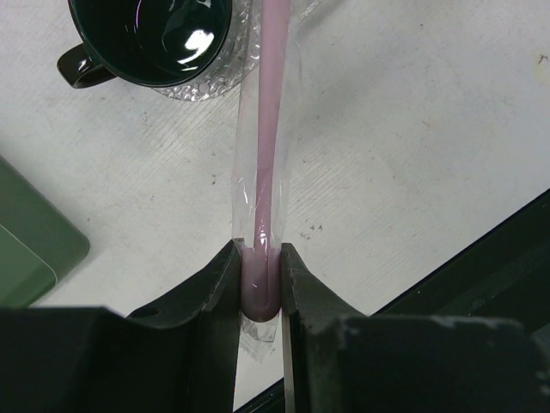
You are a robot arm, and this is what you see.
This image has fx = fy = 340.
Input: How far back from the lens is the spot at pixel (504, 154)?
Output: 300 millimetres
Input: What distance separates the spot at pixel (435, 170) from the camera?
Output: 304 millimetres
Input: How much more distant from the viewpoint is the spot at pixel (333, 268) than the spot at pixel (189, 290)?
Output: 249 millimetres
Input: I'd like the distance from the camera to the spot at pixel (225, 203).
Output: 313 millimetres
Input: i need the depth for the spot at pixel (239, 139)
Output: 289 millimetres
